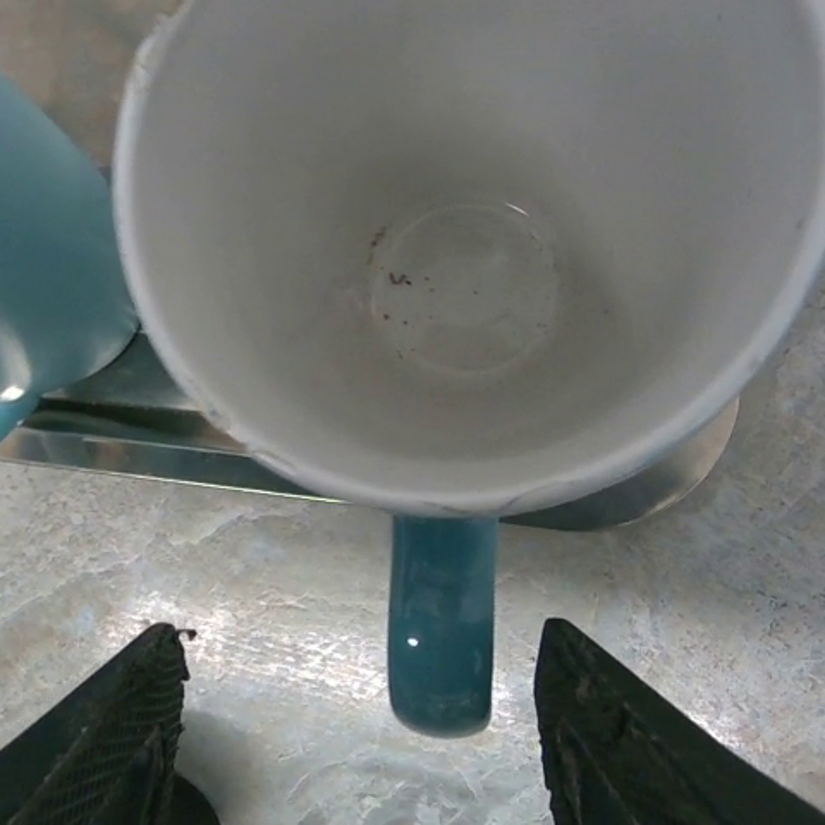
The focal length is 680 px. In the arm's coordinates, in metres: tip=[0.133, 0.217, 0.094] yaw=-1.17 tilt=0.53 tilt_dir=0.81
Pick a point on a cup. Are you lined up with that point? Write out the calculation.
Cup: at (461, 256)
Spot straight below the gripper: (375, 639)
Error right in the picture: about 0.008 m
Error up in the picture: about 0.078 m
Picture right, in the arm's axes = (cos(yaw), sin(yaw)) = (cos(-1.17), sin(-1.17)) = (0.390, -0.921)
Picture up, in the arm's axes = (-sin(yaw), cos(yaw)) = (0.921, 0.390)
Move = error right * picture right + error up * picture up = 0.008 * (0.390, -0.921) + 0.078 * (0.921, 0.390) = (0.075, 0.023) m
New position = tip + move = (0.133, 0.217) + (0.075, 0.023) = (0.208, 0.240) m
Length of the move = sqrt(0.075^2 + 0.023^2) = 0.078 m
Lined up (within 0.02 m)? 0.078 >= 0.02, so no
